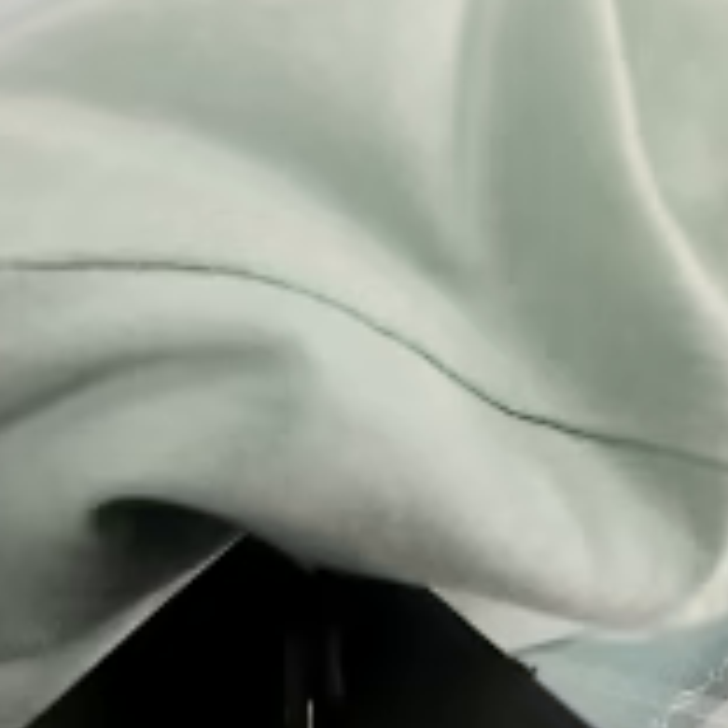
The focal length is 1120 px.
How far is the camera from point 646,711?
0.38 metres

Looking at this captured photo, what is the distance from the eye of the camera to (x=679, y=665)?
1.284 ft

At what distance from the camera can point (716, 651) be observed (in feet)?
1.34

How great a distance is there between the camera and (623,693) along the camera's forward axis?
0.37m

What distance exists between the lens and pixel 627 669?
14.40 inches

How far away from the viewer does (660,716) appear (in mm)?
392
